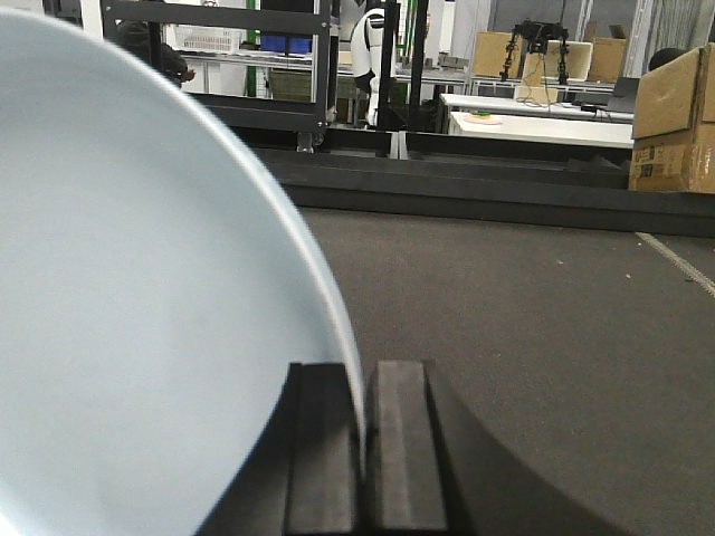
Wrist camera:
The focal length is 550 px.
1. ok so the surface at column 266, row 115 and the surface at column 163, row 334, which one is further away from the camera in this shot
The surface at column 266, row 115.
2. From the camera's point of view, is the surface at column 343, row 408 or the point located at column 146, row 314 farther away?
The point located at column 146, row 314.
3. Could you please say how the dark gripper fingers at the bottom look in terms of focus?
Blurry and out of focus
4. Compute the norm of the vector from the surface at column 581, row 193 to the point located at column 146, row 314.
97.8 centimeters.
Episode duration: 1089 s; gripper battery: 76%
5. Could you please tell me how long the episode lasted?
1089 s
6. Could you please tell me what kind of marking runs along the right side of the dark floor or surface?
A pale, thin line
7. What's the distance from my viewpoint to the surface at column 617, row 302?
75.4 centimeters.
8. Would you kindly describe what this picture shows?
A large, smooth, pale blue-white rounded object fills the left side in front of dark gripper fingers, above a dark surface, with shelving, tables and cardboard boxes in the background.
